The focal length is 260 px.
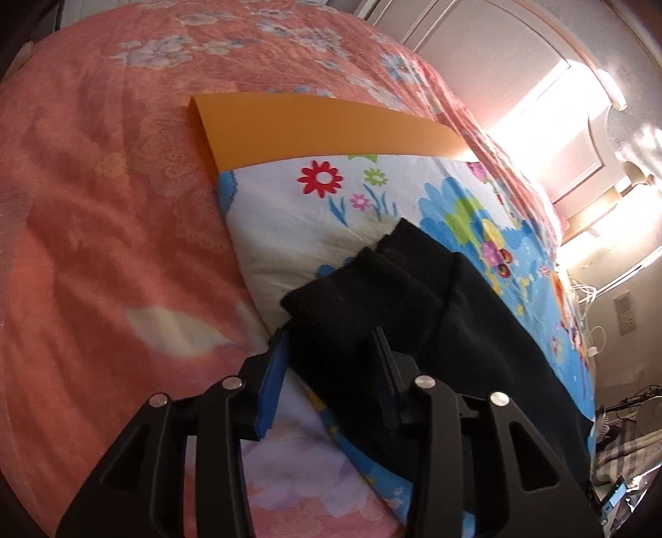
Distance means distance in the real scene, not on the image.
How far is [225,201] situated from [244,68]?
0.309 m

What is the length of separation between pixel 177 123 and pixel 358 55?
587 mm

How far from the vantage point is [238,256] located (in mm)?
160

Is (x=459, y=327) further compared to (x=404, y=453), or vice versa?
(x=459, y=327)

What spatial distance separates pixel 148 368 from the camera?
0.102 metres

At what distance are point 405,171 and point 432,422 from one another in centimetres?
27.3

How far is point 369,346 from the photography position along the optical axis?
4.92 inches

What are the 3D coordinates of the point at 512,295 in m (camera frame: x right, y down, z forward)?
(0.254, 0.033, 0.288)

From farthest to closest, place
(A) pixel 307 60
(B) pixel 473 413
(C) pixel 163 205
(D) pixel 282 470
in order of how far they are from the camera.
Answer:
(A) pixel 307 60, (C) pixel 163 205, (D) pixel 282 470, (B) pixel 473 413

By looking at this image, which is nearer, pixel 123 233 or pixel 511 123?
pixel 123 233

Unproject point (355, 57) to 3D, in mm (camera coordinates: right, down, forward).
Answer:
(67, -572, 497)

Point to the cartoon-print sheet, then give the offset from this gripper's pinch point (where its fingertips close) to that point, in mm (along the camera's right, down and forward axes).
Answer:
(289, 223), offset (-28, -69, 45)

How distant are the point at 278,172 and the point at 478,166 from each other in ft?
1.500

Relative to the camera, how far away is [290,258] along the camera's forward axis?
16.7cm

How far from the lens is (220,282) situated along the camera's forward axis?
0.493ft

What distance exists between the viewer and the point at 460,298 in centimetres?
16.4

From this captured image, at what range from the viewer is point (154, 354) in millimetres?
106

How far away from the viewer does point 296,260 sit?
168 mm

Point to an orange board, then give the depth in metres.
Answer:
(314, 128), 0.237 metres
